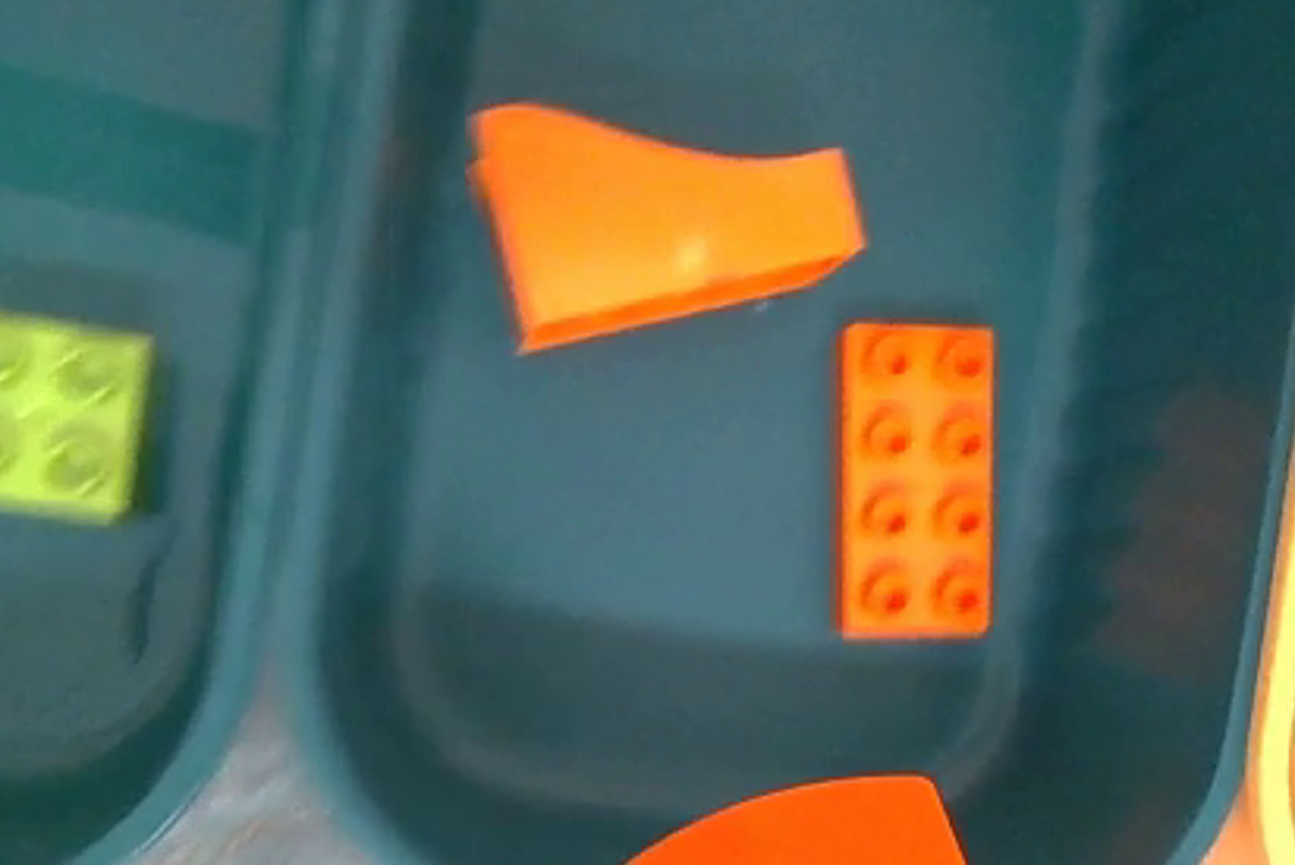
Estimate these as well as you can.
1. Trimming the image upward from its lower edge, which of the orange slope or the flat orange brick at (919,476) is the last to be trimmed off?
the orange slope
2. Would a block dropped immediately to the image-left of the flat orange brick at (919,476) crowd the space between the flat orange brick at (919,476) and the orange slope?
yes
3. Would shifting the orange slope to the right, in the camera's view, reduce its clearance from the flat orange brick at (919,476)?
yes
